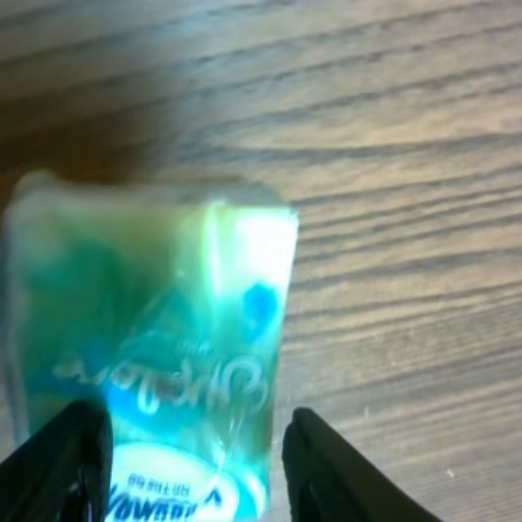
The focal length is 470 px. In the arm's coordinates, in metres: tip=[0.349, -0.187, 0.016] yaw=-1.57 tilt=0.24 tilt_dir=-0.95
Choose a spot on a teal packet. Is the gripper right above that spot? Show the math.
Teal packet: pixel (139, 277)
Where the gripper would land: (187, 428)
Error right in the picture ≈ -0.009 m
Error up in the picture ≈ 0.034 m
Picture right, in the arm's axes = (cos(yaw), sin(yaw)) = (cos(-1.57), sin(-1.57)) = (0.001, -1.000)
Picture up, in the arm's axes = (-sin(yaw), cos(yaw)) = (1.000, 0.001)
Move = error right × picture right + error up × picture up = -0.009 × (0.001, -1.000) + 0.034 × (1.000, 0.001) = (0.034, 0.009) m
Goal = tip + move = (0.349, -0.187) + (0.034, 0.009) = (0.383, -0.178) m
Distance to move = √(0.034² + 0.009²) = 0.035 m
Lined up (within 0.02 m)? 0.035 ≥ 0.02, so no
